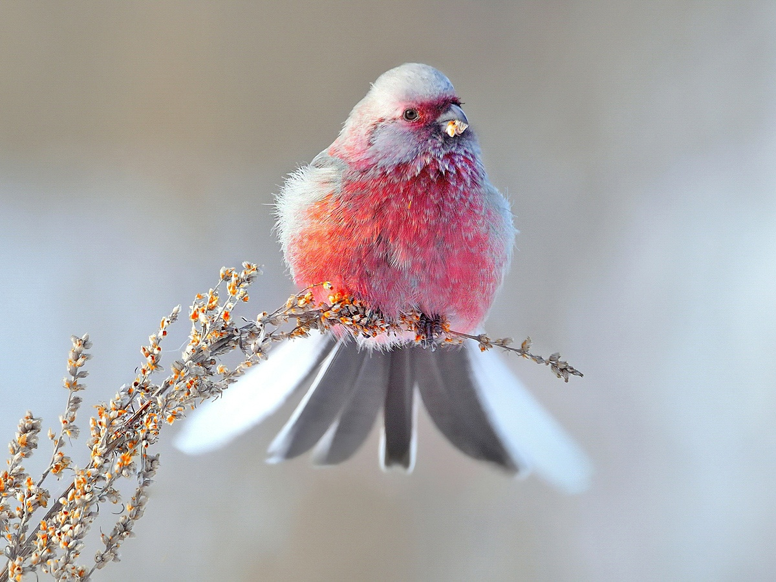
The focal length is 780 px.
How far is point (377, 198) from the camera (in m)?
0.241
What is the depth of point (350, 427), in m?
0.280
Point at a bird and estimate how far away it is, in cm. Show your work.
Position in the image: (396, 264)
Edge pixels: (396, 69), (399, 466)
Apparent span = sqrt((399 - 396)^2 + (466 - 69)^2) = 397 px
Real span: about 13.0 cm
Distance = focal length * real span / apparent span = 780 * 13.0 / 397 = 25.5 cm
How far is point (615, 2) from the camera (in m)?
0.289
